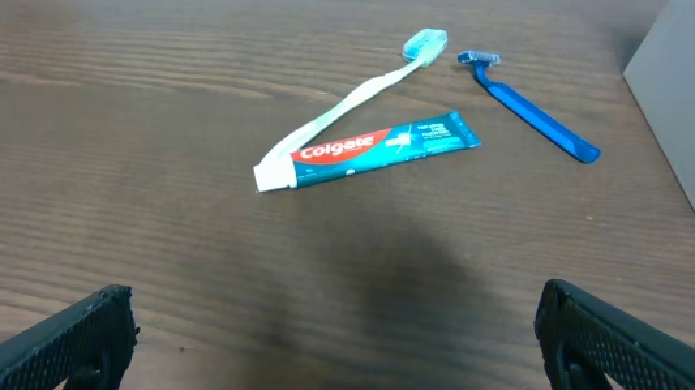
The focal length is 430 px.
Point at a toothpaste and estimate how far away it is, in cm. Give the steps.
Pixel: (325, 162)
Opposite edges: (255, 178), (468, 128)
Size in pixels = √((468 − 255)² + (178 − 128)²) = 219 px
Actual size ≈ 14.4 cm
Distance from the camera = focal length × actual size ÷ size in pixels = 430 × 14.4 ÷ 219 = 28.3 cm
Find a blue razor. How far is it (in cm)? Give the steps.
Pixel: (477, 59)
Opposite edges: (468, 51), (587, 162)
Size in pixels = √((587 − 468)² + (162 − 51)²) = 163 px
Actual size ≈ 11.6 cm
Distance from the camera = focal length × actual size ÷ size in pixels = 430 × 11.6 ÷ 163 = 30.6 cm
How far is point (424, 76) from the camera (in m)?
0.332
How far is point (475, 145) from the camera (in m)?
0.278
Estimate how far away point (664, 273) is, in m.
0.222
